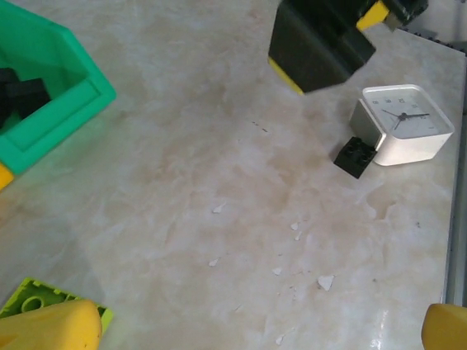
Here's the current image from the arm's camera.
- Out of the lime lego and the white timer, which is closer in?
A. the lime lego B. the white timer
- A
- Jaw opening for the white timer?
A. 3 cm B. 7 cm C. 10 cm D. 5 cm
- C
